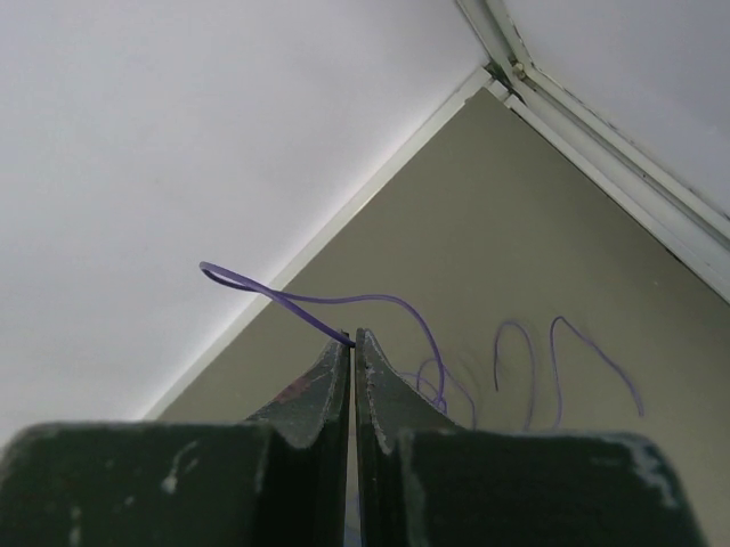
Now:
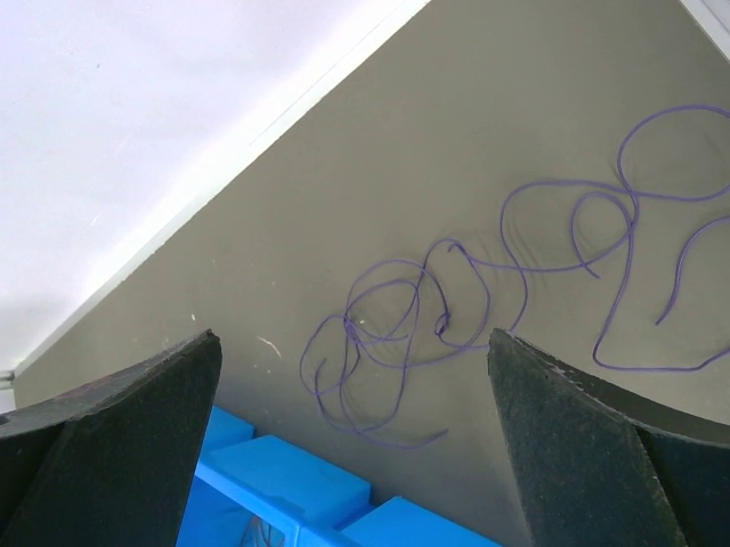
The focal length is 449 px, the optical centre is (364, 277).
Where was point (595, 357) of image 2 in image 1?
hidden
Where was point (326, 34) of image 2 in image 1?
[320, 204]
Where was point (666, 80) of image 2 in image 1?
[576, 220]
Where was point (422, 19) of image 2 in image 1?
[392, 187]
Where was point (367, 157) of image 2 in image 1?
[361, 295]
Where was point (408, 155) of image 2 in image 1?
[394, 291]
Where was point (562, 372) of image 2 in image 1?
on the gripper
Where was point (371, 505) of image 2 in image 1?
out of view
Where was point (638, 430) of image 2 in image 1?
on the gripper
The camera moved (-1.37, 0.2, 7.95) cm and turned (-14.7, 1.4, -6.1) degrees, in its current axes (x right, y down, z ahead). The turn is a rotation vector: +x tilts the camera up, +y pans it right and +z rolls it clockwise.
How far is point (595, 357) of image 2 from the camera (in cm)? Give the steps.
Match in image 1: hidden, so can't triangulate
Depth: about 30.2 cm
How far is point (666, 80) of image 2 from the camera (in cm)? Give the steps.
Match in image 1: (576, 220)
Lens distortion: small
With the camera's turn undone = (576, 220) rotated by (14.7, -1.4, 6.1) degrees = (587, 122)
Shift in x = 587 - 666 = -79 px
Pixels from centre = 587 - 364 = 223 px
Depth = (focal length * move right - pixels from centre * move ahead) / shift = (449 * (-1.37) - 223 * 7.95) / (-79) = (-615.13 - 1772.85) / (-79) = -2387.98 / (-79) = 30.2 cm
